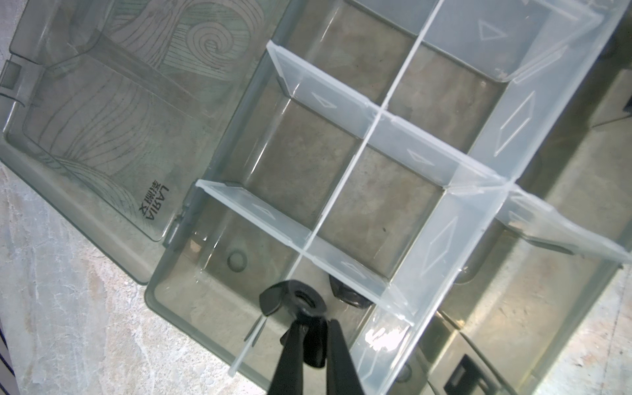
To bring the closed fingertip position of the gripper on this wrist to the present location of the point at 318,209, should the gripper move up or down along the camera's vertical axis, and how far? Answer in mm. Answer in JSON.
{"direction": "up", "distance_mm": 44}

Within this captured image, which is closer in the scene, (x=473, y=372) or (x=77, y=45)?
(x=473, y=372)

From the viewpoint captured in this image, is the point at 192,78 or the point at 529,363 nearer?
the point at 529,363

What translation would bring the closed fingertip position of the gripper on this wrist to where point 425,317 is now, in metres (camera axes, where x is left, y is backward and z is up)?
(-0.050, -0.004, 0.001)

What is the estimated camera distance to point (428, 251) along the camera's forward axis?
0.13 m

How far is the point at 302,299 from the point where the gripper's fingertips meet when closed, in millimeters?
11

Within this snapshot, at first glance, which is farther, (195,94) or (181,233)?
(195,94)

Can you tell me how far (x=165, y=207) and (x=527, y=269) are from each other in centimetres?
24.6

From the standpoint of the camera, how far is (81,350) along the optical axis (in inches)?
7.29

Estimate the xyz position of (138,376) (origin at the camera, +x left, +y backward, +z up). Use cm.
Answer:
(14.3, -18.0, -13.6)

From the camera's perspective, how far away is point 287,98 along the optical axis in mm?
156

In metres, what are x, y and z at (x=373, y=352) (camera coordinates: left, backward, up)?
(-0.034, -0.126, -0.082)

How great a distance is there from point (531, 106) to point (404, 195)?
0.243 ft

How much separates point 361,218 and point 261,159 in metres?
0.08

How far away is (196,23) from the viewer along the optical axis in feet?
0.54

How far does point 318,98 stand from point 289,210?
7.3 cm

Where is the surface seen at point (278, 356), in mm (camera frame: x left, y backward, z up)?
(22, -141, -94)

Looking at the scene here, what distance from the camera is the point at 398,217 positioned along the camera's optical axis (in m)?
0.15

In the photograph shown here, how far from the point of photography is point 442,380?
14.4cm

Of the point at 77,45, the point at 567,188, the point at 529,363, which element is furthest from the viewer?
the point at 77,45

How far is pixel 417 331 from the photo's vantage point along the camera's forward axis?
0.10 metres

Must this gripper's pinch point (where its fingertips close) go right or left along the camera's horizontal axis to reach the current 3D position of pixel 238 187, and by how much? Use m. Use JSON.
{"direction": "left", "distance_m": 0.052}

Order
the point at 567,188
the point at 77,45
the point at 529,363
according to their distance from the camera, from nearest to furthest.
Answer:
1. the point at 529,363
2. the point at 567,188
3. the point at 77,45

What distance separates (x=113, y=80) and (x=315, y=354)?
229 mm

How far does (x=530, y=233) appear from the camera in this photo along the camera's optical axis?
133mm

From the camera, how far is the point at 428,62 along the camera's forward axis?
0.484 feet

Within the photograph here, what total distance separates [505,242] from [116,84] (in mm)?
304
